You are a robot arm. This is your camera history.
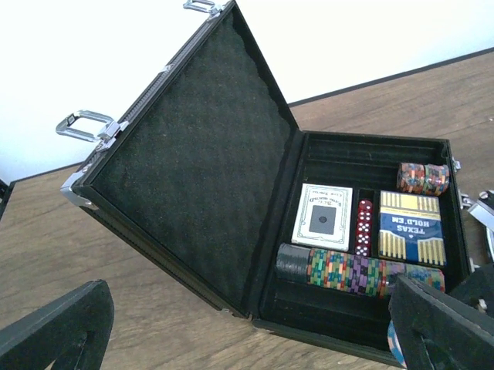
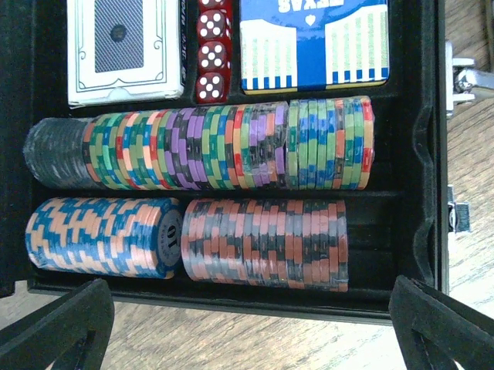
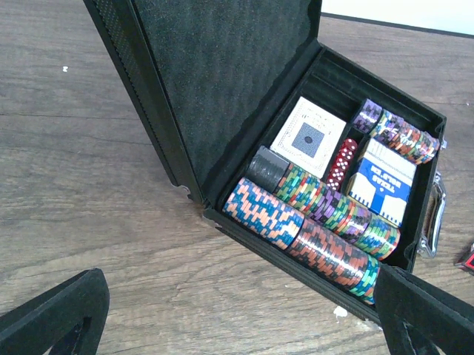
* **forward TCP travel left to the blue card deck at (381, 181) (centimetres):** 22.4
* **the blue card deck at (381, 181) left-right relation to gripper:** right
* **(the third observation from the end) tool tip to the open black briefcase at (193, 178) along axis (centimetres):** 18.8
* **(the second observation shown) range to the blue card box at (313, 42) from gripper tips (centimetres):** 11.1
